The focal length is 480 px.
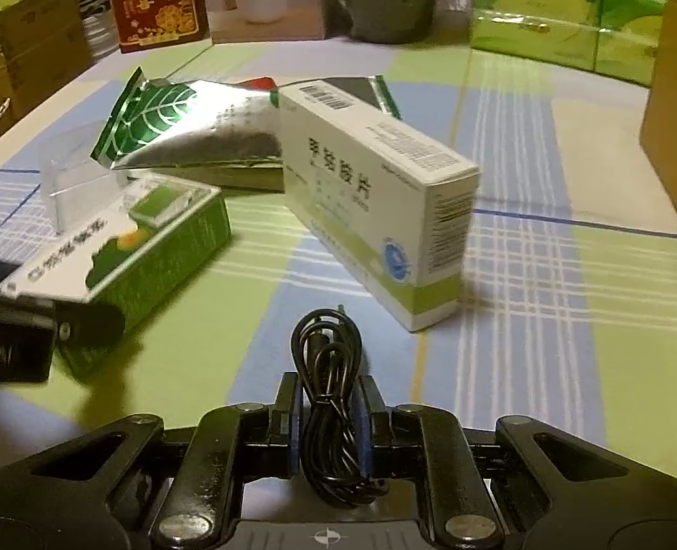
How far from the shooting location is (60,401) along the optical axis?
0.179 m

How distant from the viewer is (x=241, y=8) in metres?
0.469

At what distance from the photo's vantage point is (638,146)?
1.012 feet

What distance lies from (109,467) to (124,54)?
58.0 cm

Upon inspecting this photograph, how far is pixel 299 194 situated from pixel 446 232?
0.340ft

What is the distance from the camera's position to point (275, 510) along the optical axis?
0.139m

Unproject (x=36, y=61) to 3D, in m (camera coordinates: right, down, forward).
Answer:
(-0.724, -0.515, 0.933)

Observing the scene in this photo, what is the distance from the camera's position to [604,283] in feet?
0.705

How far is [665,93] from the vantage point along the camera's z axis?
257 mm

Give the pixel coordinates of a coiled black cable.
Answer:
(328, 406)

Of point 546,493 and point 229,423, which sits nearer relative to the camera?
point 546,493

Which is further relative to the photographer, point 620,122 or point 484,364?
point 620,122

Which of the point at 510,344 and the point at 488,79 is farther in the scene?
the point at 488,79

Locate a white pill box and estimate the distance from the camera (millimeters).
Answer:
(378, 203), 189 millimeters

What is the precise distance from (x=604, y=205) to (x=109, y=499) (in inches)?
11.27

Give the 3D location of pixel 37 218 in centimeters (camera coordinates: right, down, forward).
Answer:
(-20.2, -3.7, 28.3)

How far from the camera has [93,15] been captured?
114.2 cm

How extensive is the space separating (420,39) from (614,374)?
16.25 inches

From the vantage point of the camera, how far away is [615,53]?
384mm
